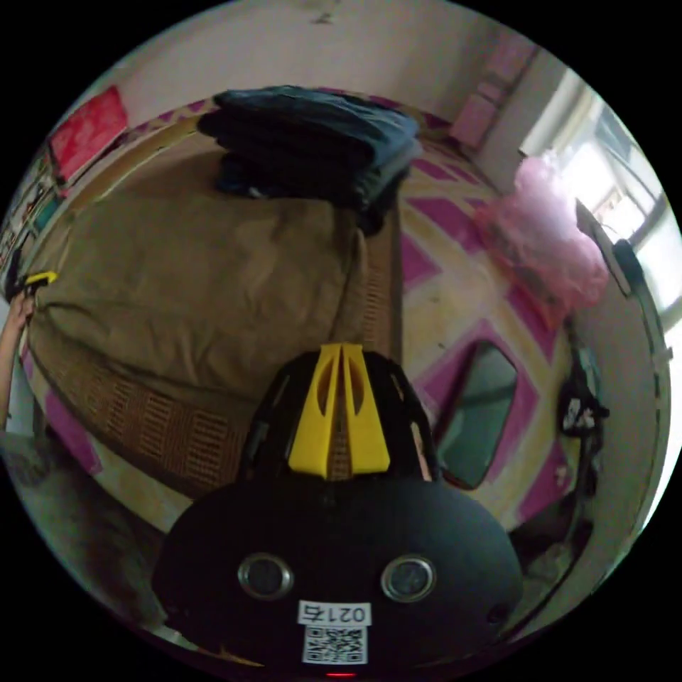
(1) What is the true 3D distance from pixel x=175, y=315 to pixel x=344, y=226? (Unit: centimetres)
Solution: 36.7 centimetres.
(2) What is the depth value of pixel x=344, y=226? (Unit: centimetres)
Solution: 37.4 centimetres.
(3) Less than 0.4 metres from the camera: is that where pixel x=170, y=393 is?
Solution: Yes.
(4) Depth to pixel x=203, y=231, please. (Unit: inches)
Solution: 12.7 inches.
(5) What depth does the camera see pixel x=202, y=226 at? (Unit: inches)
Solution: 12.9 inches.
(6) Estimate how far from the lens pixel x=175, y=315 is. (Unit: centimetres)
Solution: 27.4 centimetres.
